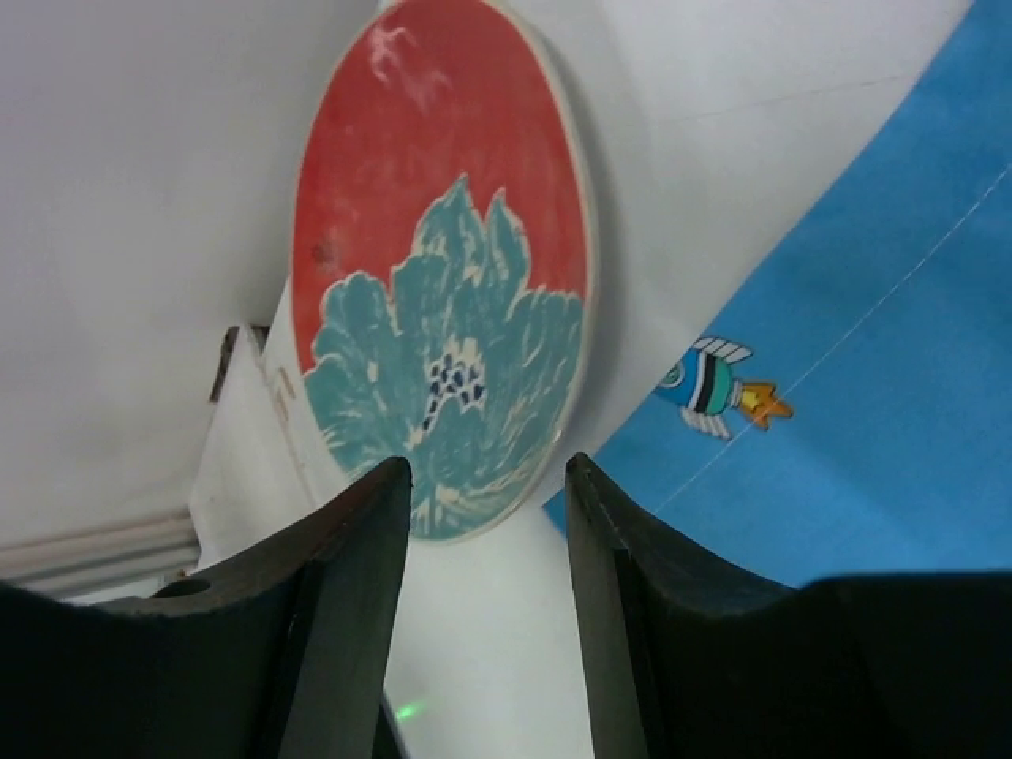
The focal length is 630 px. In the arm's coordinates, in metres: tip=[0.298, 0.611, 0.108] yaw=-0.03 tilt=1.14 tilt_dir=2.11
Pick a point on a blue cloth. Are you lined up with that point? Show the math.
Blue cloth: at (873, 317)
Going straight down, the gripper lands at: (652, 445)
Gap right in the image: about 0.064 m
Gap up in the image: about 0.033 m
Image right, in the arm's axes = (cos(yaw), sin(yaw)) = (cos(-0.03), sin(-0.03)) = (1.000, -0.030)
Image up, in the arm's axes = (-sin(yaw), cos(yaw)) = (0.030, 1.000)
Move = gap right * image right + gap up * image up = 0.064 * (1.000, -0.030) + 0.033 * (0.030, 1.000) = (0.065, 0.031) m
Goal = tip + move = (0.298, 0.611) + (0.065, 0.031) = (0.363, 0.642) m
Length of the move = sqrt(0.065^2 + 0.031^2) = 0.072 m
Lined up (within 0.02 m)? 0.072 >= 0.02, so no
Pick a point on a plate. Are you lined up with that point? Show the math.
Plate: at (445, 260)
Going straight down, the gripper lands at: (652, 445)
Gap right in the image: about -0.088 m
Gap up in the image: about 0.068 m
Image right, in the arm's axes = (cos(yaw), sin(yaw)) = (cos(-0.03), sin(-0.03)) = (1.000, -0.030)
Image up, in the arm's axes = (-sin(yaw), cos(yaw)) = (0.030, 1.000)
Move = gap right * image right + gap up * image up = -0.088 * (1.000, -0.030) + 0.068 * (0.030, 1.000) = (-0.086, 0.071) m
Goal = tip + move = (0.298, 0.611) + (-0.086, 0.071) = (0.212, 0.682) m
Length of the move = sqrt((-0.086)^2 + 0.071^2) = 0.112 m
Lined up (within 0.02 m)? 0.112 >= 0.02, so no
